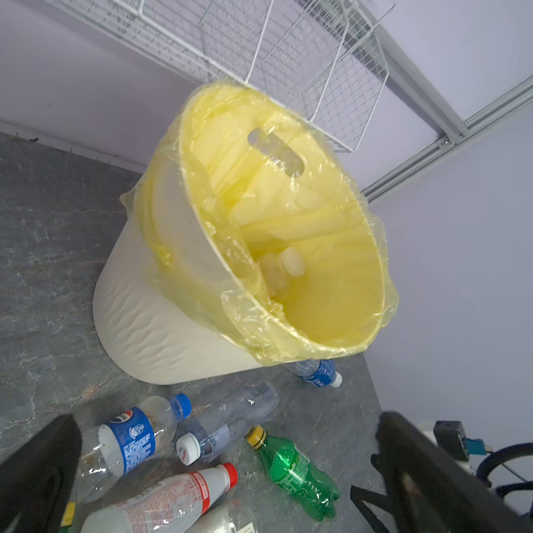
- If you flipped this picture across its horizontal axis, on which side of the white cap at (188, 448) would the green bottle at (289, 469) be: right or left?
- Right.
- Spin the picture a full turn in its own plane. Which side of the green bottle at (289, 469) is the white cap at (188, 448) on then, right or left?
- Left.
